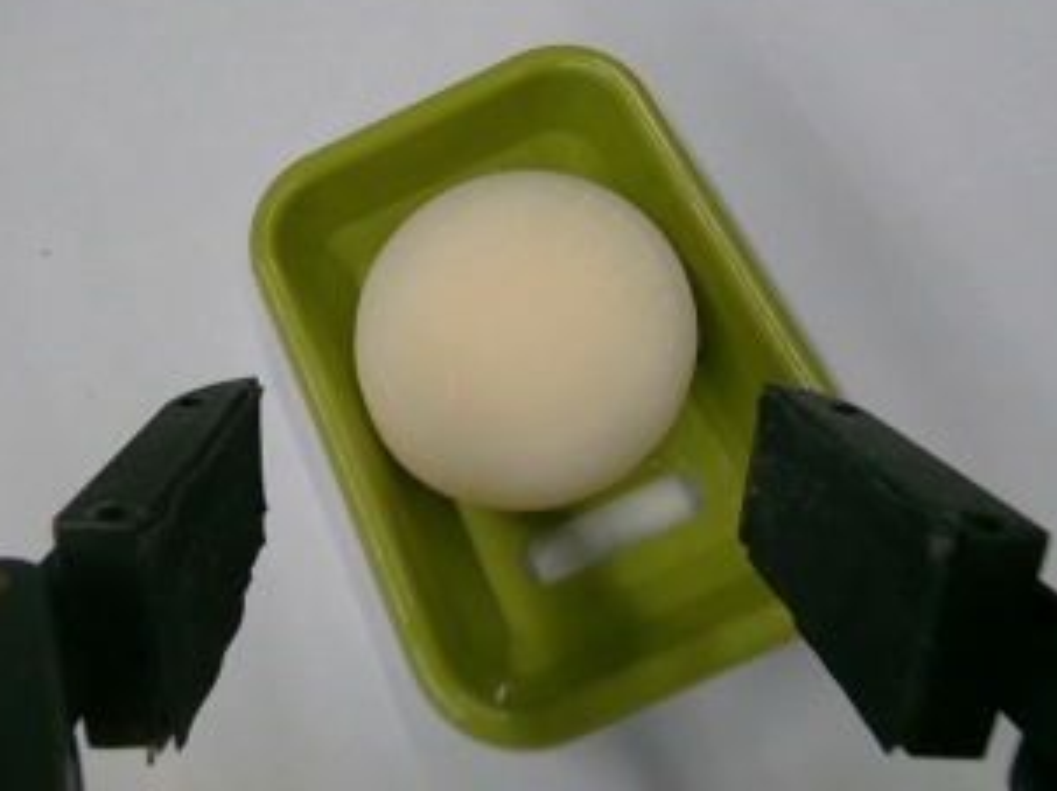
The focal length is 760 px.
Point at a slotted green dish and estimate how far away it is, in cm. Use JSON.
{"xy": [540, 659], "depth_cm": 15.4}
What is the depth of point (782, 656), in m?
0.16
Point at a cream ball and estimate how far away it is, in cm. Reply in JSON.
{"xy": [526, 327], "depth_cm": 13.7}
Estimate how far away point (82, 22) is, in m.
0.23
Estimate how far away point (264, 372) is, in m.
0.20
